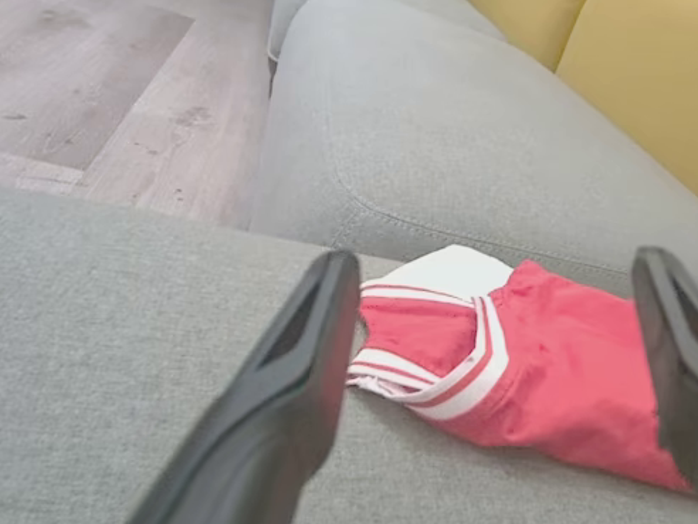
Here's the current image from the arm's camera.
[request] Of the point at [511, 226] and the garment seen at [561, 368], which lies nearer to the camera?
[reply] That's the garment seen at [561, 368].
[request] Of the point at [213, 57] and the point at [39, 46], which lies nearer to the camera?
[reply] That's the point at [39, 46].
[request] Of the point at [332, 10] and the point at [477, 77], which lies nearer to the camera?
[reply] That's the point at [477, 77].
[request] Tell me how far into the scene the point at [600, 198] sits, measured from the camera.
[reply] The camera is 69.4 cm from the point at [600, 198].
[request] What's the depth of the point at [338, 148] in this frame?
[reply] The point at [338, 148] sits about 66.6 cm away.
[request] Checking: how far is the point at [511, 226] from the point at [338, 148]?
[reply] About 18.0 cm.
